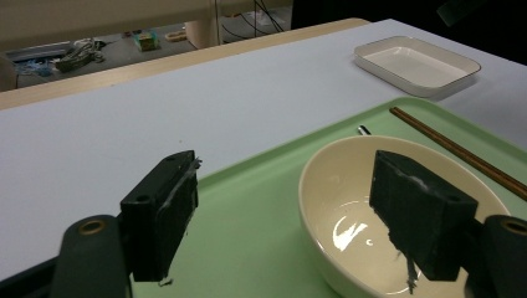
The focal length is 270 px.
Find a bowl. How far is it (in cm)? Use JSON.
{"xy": [359, 262], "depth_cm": 19.6}
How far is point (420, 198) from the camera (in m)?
0.075
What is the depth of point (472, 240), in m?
0.065
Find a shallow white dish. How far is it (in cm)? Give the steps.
Pixel: (425, 70)
Edges: (359, 46), (464, 85)
Size in the image = sqrt((464 - 359)^2 + (85 - 46)^2) = 112 px
True size: about 16.8 cm
Depth = focal length * true size / size in the image = 270 * 16.8 / 112 = 40.5 cm
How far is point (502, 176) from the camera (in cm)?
26.0
